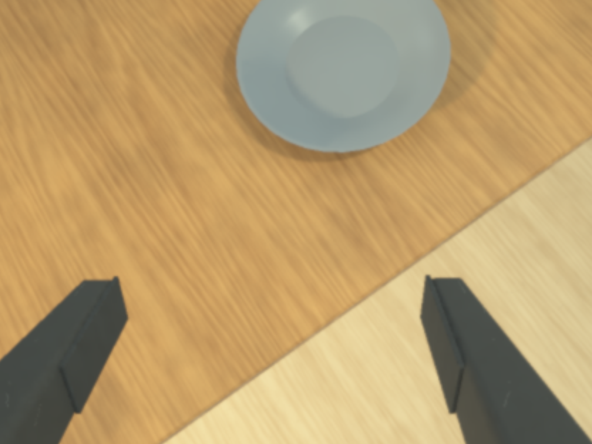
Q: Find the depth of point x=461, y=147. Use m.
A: about 0.353 m
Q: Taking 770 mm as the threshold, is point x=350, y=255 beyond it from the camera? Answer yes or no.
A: no
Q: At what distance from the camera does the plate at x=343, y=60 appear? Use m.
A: about 0.378 m
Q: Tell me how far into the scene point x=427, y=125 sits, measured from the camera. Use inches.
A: about 14.2 in
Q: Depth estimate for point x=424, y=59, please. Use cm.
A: about 35.9 cm
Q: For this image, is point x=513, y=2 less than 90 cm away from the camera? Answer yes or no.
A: yes
